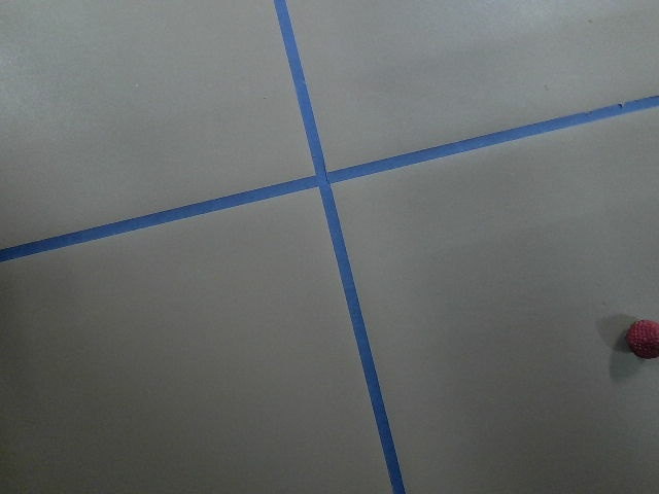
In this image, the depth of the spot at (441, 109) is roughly 40.9 cm.
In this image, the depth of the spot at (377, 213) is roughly 40.4 cm.
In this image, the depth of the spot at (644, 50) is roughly 41.5 cm.
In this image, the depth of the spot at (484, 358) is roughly 40.1 cm.
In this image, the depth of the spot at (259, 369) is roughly 39.6 cm.
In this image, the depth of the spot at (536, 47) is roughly 41.3 cm.
